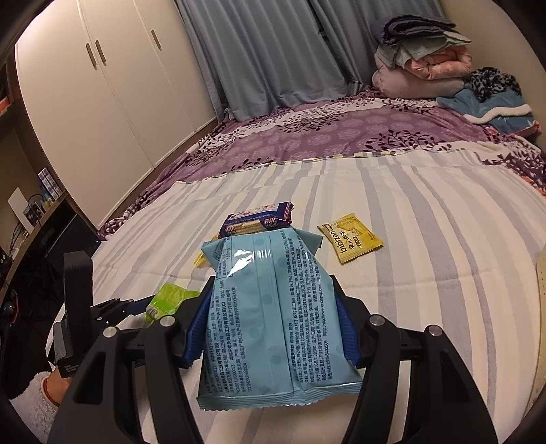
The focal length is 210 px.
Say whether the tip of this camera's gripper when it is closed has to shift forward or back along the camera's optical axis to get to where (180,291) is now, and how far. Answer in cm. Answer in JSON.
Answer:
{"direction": "forward", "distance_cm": 10.6}

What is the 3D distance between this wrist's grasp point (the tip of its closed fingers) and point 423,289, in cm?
15.3

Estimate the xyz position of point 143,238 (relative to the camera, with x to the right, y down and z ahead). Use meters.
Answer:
(-0.333, 0.035, 0.467)

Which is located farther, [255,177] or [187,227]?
[255,177]

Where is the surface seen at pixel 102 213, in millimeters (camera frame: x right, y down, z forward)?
(-722, -51, 679)

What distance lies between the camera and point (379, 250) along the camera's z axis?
0.219 metres

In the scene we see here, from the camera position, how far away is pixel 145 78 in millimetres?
793

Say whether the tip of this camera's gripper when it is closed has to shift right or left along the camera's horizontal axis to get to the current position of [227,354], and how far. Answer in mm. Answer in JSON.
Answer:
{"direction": "left", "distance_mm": 21}

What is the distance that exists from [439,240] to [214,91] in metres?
1.576

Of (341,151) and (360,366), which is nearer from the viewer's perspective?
(360,366)

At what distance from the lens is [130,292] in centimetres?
30.8

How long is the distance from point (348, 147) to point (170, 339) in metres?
0.697

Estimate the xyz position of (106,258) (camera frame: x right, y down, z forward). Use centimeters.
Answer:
(-48.2, 9.6, 46.6)

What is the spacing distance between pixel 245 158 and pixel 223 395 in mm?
834

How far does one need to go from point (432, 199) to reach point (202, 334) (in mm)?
330

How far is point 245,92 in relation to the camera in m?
1.250

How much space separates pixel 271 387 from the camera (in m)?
0.068

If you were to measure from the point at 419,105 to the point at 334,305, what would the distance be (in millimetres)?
1164

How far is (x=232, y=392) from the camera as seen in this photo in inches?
2.58

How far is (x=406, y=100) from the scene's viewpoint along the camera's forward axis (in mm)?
816

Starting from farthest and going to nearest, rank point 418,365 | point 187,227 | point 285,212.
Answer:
point 187,227, point 285,212, point 418,365

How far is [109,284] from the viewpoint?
349 millimetres

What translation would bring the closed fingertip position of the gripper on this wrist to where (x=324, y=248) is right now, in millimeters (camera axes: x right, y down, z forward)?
(62, -8, 122)

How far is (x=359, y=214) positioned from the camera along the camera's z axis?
11.01 inches

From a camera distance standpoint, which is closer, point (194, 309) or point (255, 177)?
point (194, 309)

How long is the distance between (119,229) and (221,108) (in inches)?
46.00

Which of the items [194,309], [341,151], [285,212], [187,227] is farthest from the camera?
[341,151]
